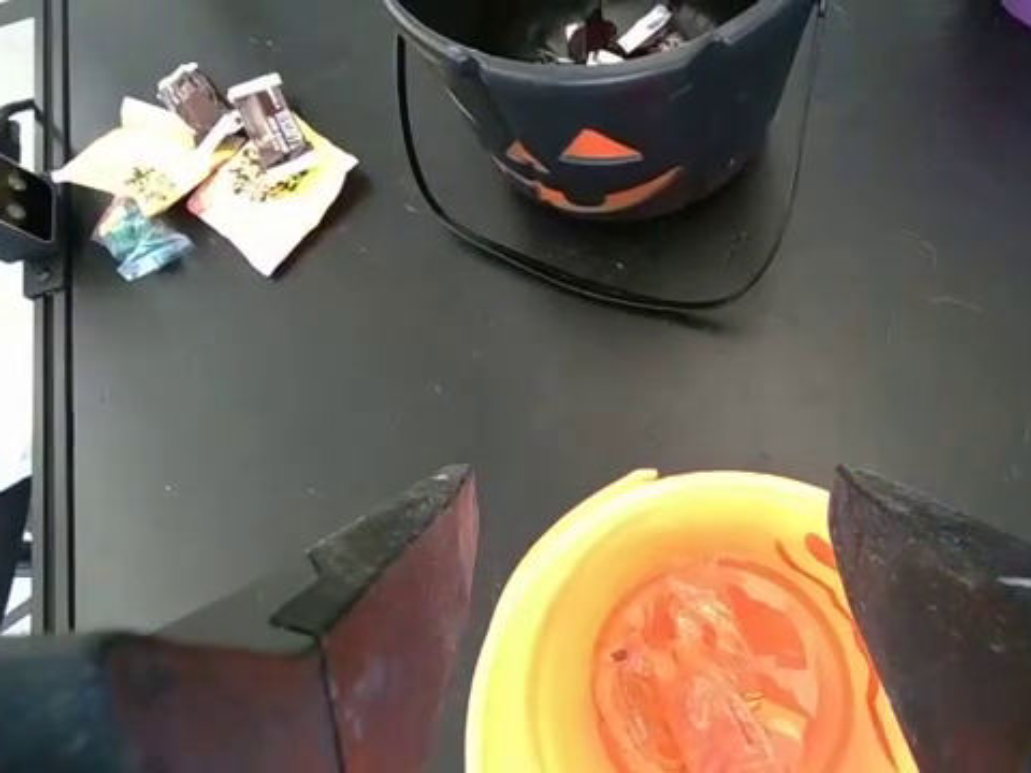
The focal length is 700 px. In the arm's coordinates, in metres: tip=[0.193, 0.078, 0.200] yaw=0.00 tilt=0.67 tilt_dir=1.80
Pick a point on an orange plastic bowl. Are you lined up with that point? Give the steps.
Orange plastic bowl: pixel (651, 522)
Where the gripper would land if lowered straight down: (695, 555)
Offset right in the picture ≈ -0.011 m
Offset up in the picture ≈ 0.007 m
Picture right, in the arm's axes = (cos(yaw), sin(yaw)) = (cos(0.00), sin(0.00)) = (1.000, 0.000)
Picture up, in the arm's axes = (-sin(yaw), cos(yaw)) = (0.000, 1.000)
Move = offset right × picture right + offset up × picture up = -0.011 × (1.000, 0.000) + 0.007 × (0.000, 1.000) = (-0.011, 0.007) m
New position = tip + move = (0.193, 0.078) + (-0.011, 0.007) = (0.182, 0.085) m
Length of the move = √((-0.011)² + 0.007²) = 0.013 m
Lined up (within 0.02 m)? 0.013 < 0.02, so yes
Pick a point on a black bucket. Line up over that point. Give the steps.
Black bucket: pixel (623, 138)
Where the gripper would land if lowered straight down: (695, 555)
Offset right in the picture ≈ -0.017 m
Offset up in the picture ≈ 0.144 m
Picture right, in the arm's axes = (cos(yaw), sin(yaw)) = (cos(0.00), sin(0.00)) = (1.000, 0.000)
Picture up, in the arm's axes = (-sin(yaw), cos(yaw)) = (0.000, 1.000)
Move = offset right × picture right + offset up × picture up = -0.017 × (1.000, 0.000) + 0.144 × (0.000, 1.000) = (-0.017, 0.144) m
New position = tip + move = (0.193, 0.078) + (-0.017, 0.144) = (0.176, 0.222) m
Length of the move = √((-0.017)² + 0.144²) = 0.145 m
Lined up before moving (within 0.02 m)? 0.145 ≥ 0.02, so no
